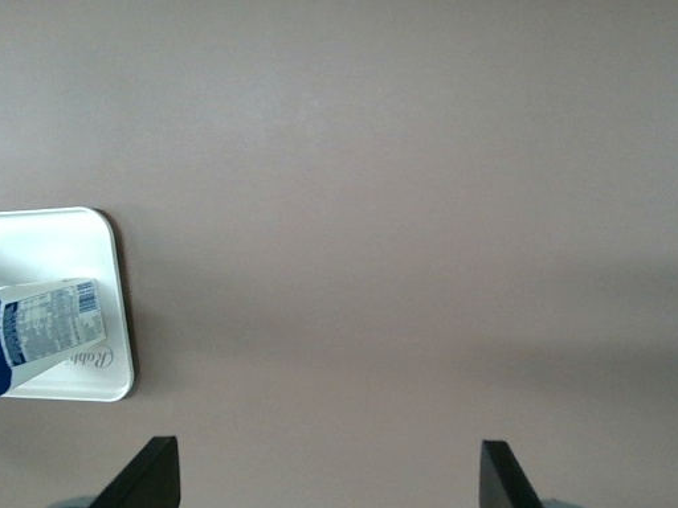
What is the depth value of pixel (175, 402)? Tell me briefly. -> 58.0 cm from the camera.
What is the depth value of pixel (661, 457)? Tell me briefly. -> 44.1 cm from the camera.
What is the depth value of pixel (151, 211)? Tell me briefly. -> 55.1 cm from the camera.
